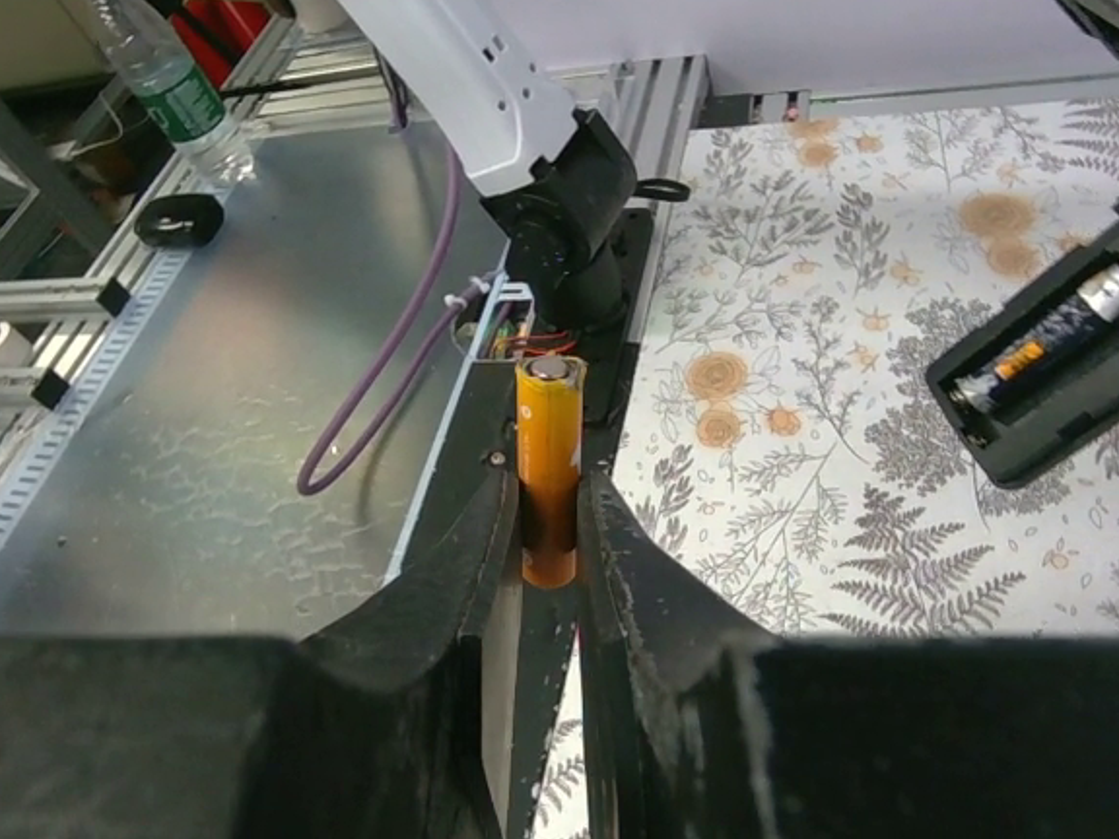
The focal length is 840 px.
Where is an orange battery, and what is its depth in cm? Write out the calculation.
Pixel: (554, 373)
Endpoints: (517, 471), (579, 471)
Size in the image = 579 − 517 = 62 px
Physical size ≈ 1.0 cm
Depth = focal length × physical size ÷ size in the image = 840 × 1.0 ÷ 62 = 13.5 cm
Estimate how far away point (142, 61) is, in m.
0.754
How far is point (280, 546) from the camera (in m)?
0.559
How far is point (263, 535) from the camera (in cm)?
57.0
